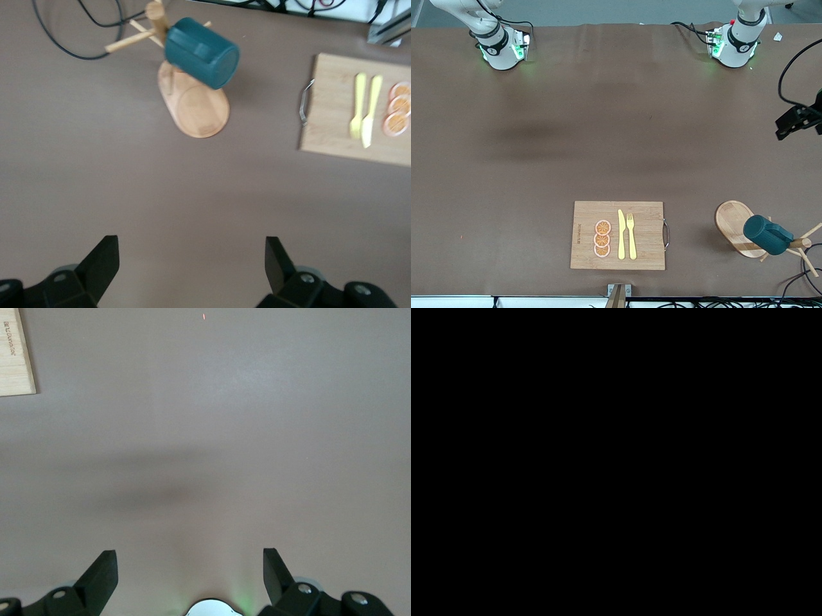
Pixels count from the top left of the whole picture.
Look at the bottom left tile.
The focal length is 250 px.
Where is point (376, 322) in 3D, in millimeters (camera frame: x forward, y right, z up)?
(547, 375, 312)

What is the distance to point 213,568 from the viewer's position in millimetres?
688

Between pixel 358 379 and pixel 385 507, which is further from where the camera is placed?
pixel 385 507

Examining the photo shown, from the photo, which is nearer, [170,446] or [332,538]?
[170,446]

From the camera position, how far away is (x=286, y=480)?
630 mm

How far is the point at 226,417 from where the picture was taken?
59.8 centimetres

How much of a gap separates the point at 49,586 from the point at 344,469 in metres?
0.87

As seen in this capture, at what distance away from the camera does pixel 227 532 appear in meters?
0.66

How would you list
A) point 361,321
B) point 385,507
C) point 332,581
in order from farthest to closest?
point 332,581, point 385,507, point 361,321

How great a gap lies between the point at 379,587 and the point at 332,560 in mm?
163

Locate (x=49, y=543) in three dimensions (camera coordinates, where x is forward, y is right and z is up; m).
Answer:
(0.677, -0.435, -0.223)

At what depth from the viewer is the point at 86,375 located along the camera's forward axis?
22.87 inches

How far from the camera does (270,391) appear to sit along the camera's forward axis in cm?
58.3

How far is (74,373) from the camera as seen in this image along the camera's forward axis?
1.904ft

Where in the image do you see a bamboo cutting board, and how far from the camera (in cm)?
(16, 359), 56.6 cm

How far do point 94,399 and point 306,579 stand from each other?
737 millimetres

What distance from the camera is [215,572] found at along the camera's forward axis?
69.1 cm

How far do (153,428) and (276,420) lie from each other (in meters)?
0.30
